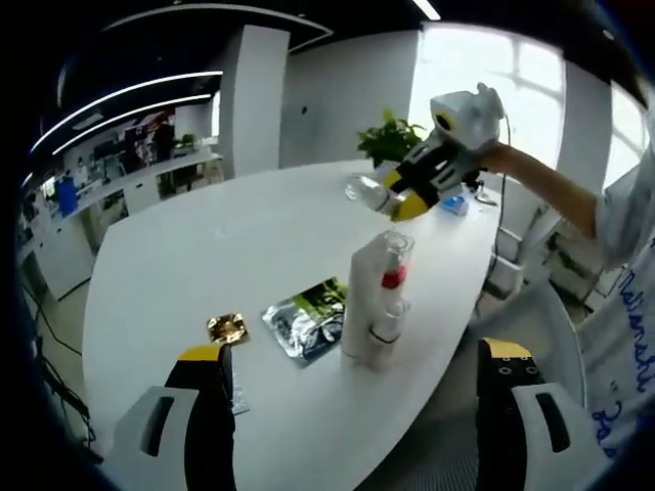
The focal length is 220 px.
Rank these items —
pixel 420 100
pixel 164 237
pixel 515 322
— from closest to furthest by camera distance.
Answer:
pixel 515 322, pixel 164 237, pixel 420 100

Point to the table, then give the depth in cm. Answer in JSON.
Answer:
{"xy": [205, 266], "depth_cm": 39.7}

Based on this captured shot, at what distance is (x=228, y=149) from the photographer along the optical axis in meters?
2.154

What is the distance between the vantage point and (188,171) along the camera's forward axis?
214.9 centimetres

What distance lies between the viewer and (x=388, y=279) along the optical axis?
0.744 ft

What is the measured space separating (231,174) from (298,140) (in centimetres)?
117.9

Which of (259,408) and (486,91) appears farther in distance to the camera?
(259,408)

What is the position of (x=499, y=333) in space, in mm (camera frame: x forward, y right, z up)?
(246, 224, -121)

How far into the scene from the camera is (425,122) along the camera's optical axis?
195.2 centimetres

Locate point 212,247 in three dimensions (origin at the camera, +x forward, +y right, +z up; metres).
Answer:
(0.460, -0.335, 0.013)

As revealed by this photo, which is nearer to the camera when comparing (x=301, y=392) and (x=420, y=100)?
(x=301, y=392)

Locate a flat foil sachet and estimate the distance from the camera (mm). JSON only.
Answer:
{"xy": [304, 319], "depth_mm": 320}

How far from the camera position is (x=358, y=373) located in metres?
0.254

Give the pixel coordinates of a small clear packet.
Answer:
(238,395)

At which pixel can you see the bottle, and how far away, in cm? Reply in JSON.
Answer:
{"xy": [365, 188], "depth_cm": 22.0}

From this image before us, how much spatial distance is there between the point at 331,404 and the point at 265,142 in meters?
2.931

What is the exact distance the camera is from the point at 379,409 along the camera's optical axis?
0.693ft

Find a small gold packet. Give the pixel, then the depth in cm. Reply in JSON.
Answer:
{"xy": [226, 329], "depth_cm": 28.2}

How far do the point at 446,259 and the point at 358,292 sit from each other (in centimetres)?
40.6

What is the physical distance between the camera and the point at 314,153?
9.557 feet

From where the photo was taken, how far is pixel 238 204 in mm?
698

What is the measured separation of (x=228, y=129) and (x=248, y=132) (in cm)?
25.8
